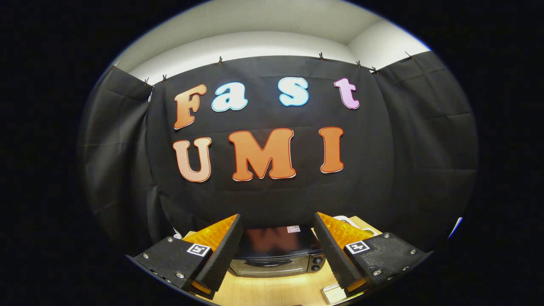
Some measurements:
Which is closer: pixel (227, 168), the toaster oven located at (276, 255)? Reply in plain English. Between pixel (227, 168) and the toaster oven located at (276, 255), the one closer to the camera is the toaster oven located at (276, 255).
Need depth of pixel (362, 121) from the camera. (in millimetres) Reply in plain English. Pixel (362, 121) is at a depth of 775mm.
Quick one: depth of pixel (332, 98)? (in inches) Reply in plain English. From where the picture was taken, pixel (332, 98) is about 29.8in away.
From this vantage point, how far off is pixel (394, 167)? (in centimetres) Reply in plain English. The depth of pixel (394, 167) is 79.6cm.
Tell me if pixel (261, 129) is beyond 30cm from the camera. Yes.
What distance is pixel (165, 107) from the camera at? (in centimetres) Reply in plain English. From where the picture was taken, pixel (165, 107) is about 68.6cm away.
